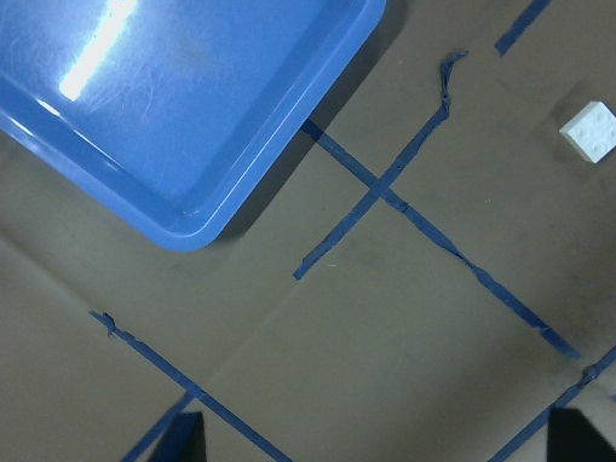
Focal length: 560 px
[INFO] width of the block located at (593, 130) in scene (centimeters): 3.4
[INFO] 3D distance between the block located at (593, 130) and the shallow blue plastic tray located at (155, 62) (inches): 13.0
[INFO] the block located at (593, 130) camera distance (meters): 0.407
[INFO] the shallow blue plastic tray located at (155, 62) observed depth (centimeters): 43.5
